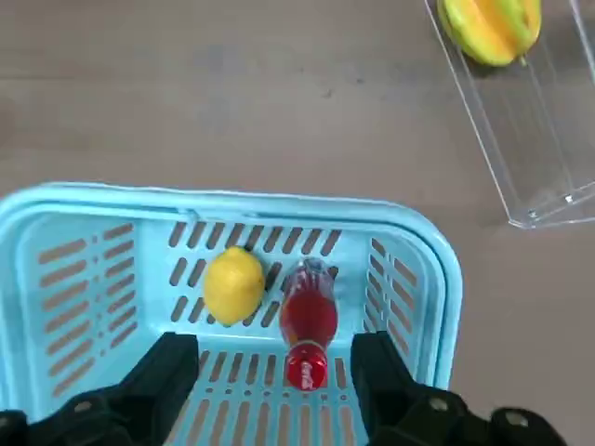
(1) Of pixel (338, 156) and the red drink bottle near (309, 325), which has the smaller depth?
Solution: the red drink bottle near (309, 325)
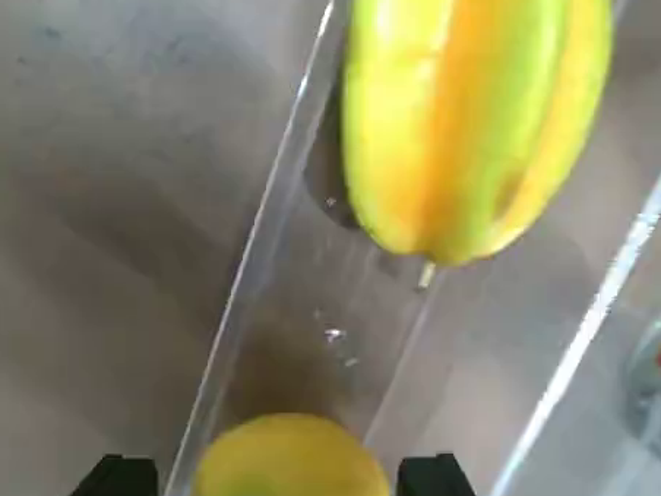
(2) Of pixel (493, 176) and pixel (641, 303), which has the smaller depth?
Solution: pixel (493, 176)
